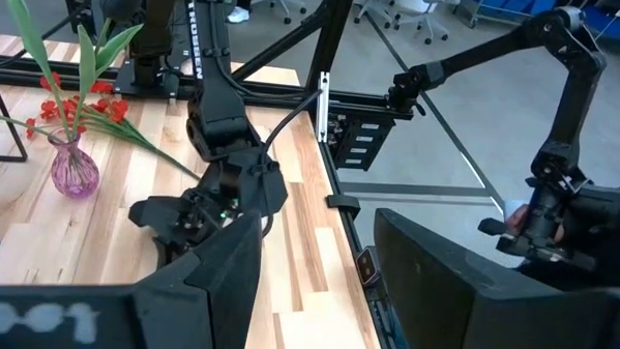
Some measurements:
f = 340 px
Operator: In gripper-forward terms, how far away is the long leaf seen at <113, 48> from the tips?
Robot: 12.5in
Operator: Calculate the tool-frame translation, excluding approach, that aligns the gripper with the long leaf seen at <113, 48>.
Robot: 8.7in to the left and 2.0in up
